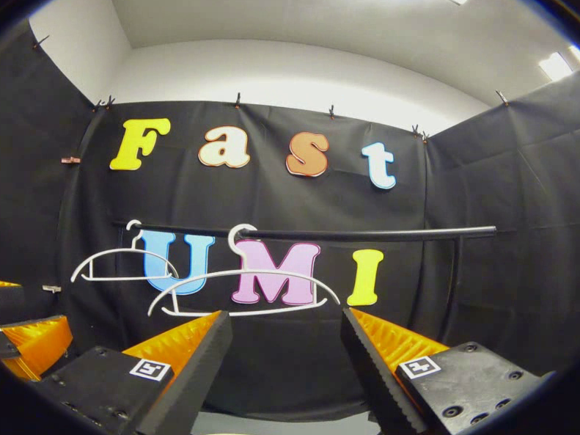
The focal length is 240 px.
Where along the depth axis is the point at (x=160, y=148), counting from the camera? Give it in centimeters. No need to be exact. Estimated at 89 centimeters.
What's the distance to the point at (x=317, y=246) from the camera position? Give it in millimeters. Maybe 988 millimeters.
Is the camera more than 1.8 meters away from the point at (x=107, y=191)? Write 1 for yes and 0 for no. 0
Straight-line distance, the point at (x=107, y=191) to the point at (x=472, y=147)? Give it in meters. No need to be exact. 1.78 meters or so.
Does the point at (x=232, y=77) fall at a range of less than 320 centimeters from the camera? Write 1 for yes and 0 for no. 1
